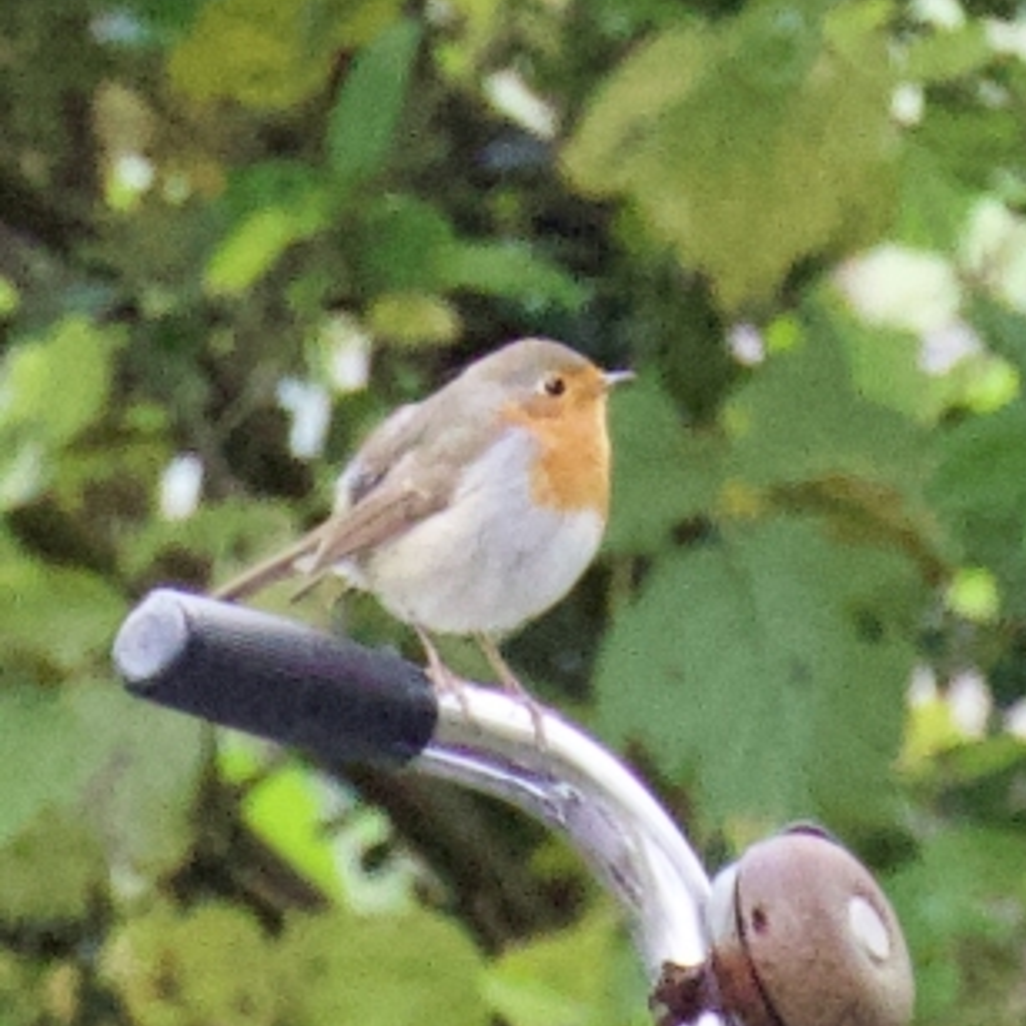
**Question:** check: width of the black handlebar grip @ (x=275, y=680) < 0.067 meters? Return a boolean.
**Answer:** True

